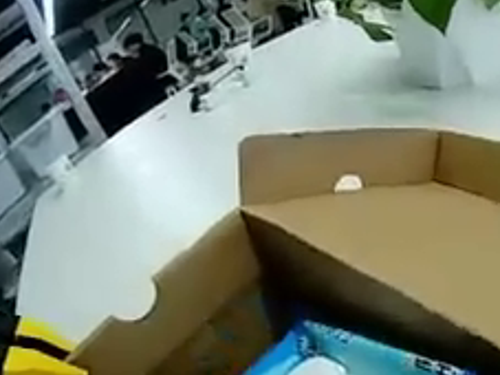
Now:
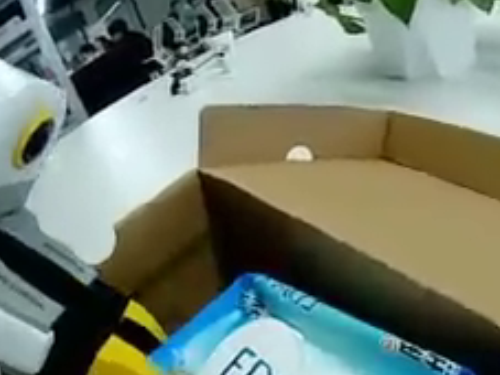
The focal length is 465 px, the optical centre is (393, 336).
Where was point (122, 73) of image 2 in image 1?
[138, 90]
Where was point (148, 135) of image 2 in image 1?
[172, 153]
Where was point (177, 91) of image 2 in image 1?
[197, 108]
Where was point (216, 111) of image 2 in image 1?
[257, 141]
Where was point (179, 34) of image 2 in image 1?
[192, 47]
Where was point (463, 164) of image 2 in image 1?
out of view
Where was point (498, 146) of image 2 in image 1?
out of view
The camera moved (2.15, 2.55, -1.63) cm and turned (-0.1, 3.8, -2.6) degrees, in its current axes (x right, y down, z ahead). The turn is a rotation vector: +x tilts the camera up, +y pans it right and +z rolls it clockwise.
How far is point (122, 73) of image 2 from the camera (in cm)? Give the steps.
Match in image 1: (138, 90)
Lens distortion: too large to triangulate
Depth ≈ 218.5 cm
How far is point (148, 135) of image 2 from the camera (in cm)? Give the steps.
Match in image 1: (172, 153)
Lens distortion: too large to triangulate
Depth ≈ 68.9 cm
